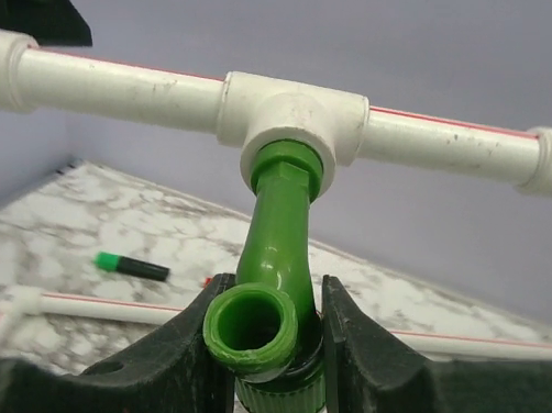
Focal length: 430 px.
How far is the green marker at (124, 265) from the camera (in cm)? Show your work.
Actual span ≈ 10.5 cm
Opposite edges: (95, 259), (168, 274)
Apparent span = √((168 − 95)² + (274 − 259)²) = 75 px
Depth = focal length × actual span ÷ apparent span = 430 × 10.5 ÷ 75 = 60.2 cm
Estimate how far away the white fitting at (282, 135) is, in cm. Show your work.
Actual span ≈ 6.1 cm
Opposite edges: (218, 124), (357, 149)
Apparent span = √((357 − 218)² + (149 − 124)²) = 141 px
Depth = focal length × actual span ÷ apparent span = 430 × 6.1 ÷ 141 = 18.6 cm
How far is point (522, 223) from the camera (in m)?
0.62
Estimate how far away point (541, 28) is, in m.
0.49
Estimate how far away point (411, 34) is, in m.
0.54
